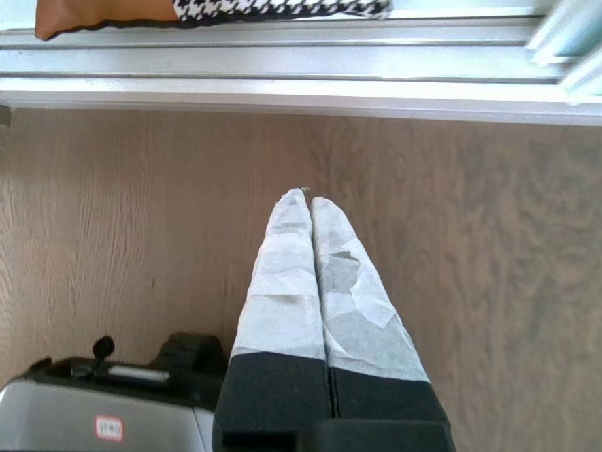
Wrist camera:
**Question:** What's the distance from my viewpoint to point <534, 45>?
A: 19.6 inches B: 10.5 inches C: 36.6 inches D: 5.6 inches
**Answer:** A

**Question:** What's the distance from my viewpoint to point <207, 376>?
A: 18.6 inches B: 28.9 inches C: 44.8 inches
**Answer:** A

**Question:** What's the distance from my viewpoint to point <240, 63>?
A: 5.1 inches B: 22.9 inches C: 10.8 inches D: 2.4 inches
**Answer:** B

